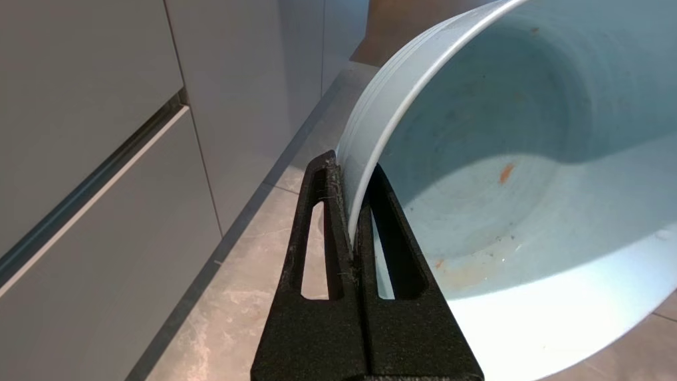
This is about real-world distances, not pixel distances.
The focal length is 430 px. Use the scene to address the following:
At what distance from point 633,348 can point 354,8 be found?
969 mm

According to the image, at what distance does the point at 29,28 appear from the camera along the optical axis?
33.3 centimetres

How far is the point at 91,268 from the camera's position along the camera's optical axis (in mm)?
488

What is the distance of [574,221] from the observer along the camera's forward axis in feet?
0.68

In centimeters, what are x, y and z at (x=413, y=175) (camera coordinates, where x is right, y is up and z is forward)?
(3.3, 0.7, 19.7)

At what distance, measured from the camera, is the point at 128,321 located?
0.59 meters

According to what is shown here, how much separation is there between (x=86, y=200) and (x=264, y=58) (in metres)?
0.40

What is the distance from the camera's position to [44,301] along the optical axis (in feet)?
1.43

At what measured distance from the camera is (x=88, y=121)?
0.42m

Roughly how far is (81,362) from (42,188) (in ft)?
0.84

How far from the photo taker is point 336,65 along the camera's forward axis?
3.764 feet

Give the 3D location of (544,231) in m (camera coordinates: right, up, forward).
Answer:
(0.098, -0.019, 0.213)

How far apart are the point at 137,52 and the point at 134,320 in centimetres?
37.9

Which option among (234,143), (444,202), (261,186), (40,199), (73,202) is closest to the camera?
(444,202)

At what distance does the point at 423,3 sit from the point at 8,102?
1622 mm

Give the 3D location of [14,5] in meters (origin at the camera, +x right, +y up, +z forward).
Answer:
(-0.252, 0.144, 0.316)

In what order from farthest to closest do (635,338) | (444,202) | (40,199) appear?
(635,338) > (40,199) > (444,202)

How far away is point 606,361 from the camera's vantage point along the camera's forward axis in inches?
32.20

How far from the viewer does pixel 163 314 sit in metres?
0.68

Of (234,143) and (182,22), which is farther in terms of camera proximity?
(234,143)

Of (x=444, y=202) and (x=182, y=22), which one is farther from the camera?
(x=182, y=22)

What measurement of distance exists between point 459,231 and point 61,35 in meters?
0.37
